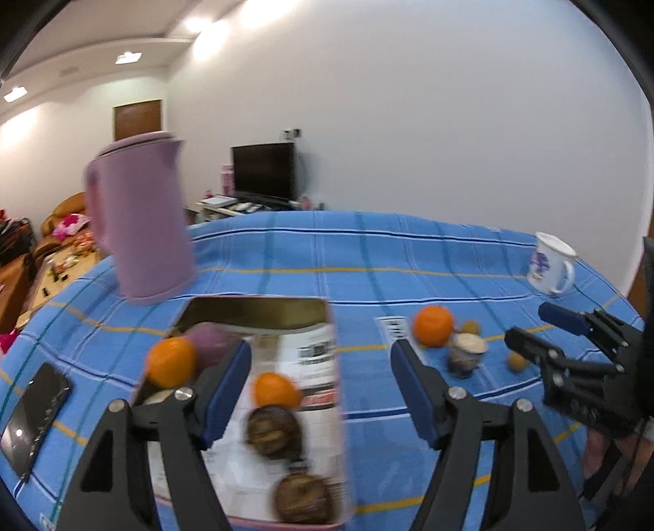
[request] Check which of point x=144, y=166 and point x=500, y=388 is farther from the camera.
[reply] point x=144, y=166
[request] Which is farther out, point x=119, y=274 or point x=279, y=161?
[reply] point x=279, y=161
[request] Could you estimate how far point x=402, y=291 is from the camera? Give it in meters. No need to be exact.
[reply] 0.34
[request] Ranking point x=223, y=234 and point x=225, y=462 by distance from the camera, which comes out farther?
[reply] point x=223, y=234
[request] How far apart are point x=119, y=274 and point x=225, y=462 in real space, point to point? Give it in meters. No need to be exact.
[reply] 0.30
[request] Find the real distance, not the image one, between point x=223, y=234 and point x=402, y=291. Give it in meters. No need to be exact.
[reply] 0.31
